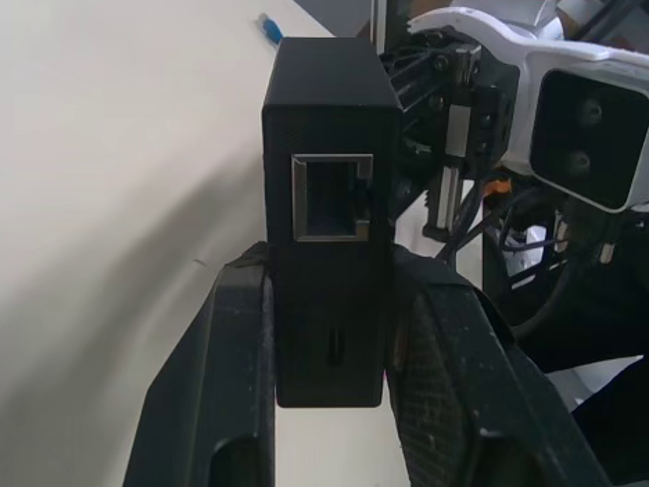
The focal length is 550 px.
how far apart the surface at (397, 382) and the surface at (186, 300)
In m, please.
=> About 0.139 m.
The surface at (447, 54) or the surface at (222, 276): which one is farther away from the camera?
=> Probably the surface at (447, 54).
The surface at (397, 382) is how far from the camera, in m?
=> Its depth is about 0.090 m.
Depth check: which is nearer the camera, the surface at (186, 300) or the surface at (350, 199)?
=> The nearer one is the surface at (350, 199).
